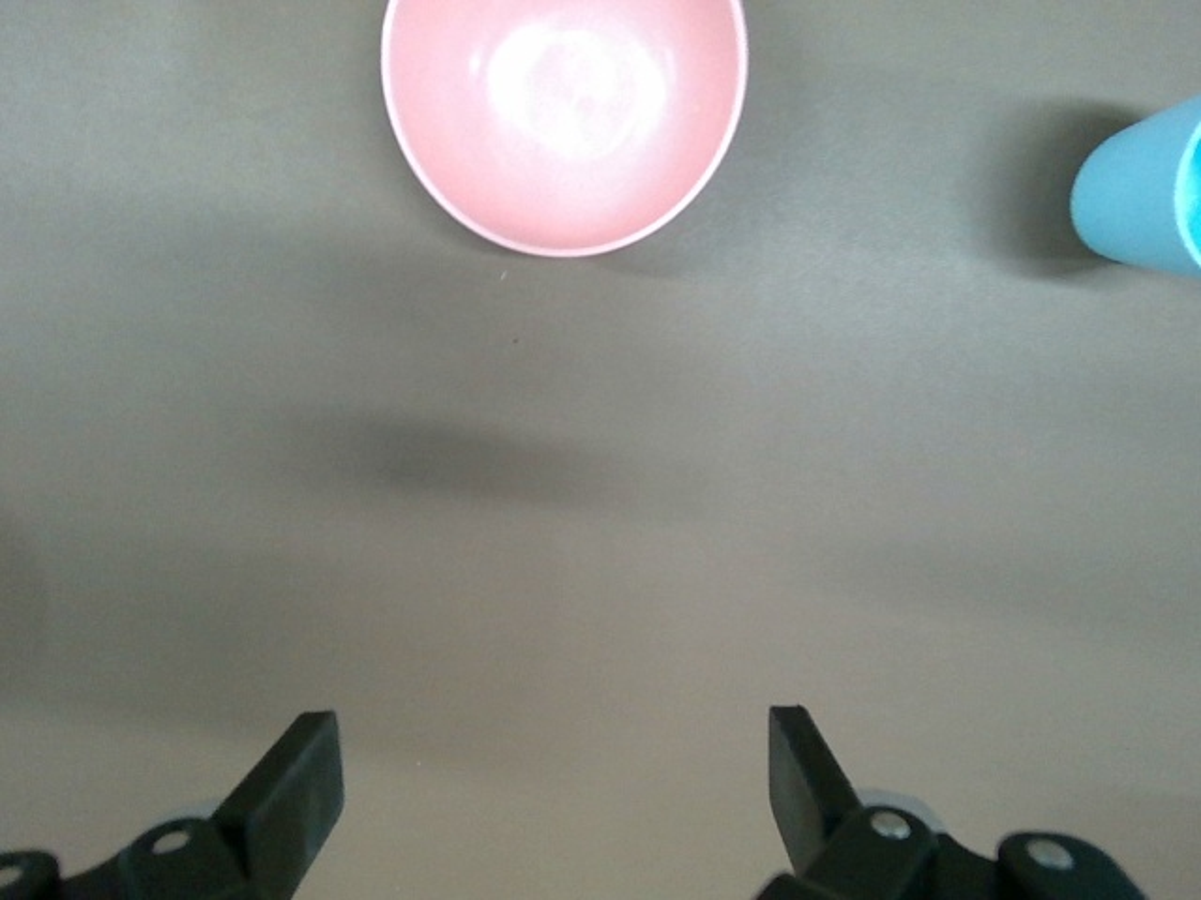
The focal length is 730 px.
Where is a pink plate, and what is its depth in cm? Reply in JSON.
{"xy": [565, 122], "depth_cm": 31.8}
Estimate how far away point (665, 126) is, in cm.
30.9
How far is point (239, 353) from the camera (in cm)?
35.9
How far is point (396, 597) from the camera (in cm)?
38.9
